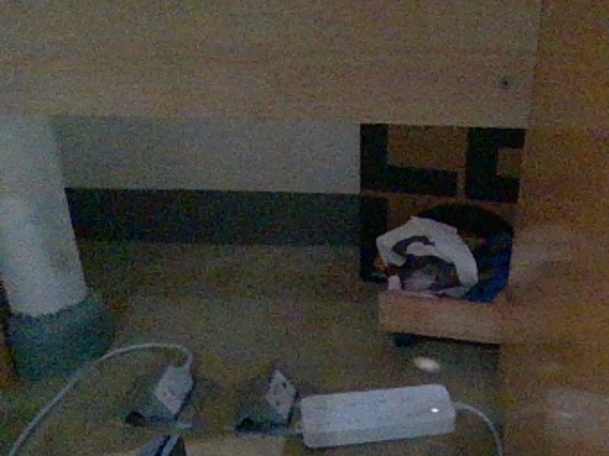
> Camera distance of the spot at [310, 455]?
886mm
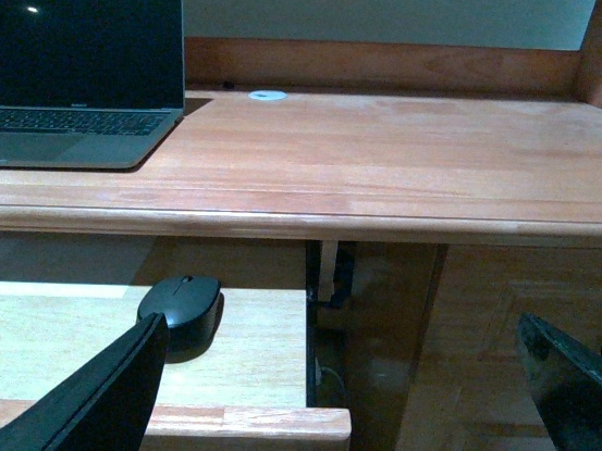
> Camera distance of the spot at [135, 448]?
86mm
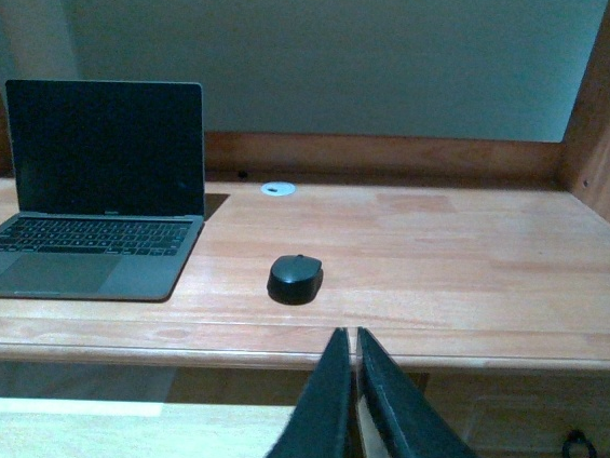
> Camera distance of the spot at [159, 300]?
477mm
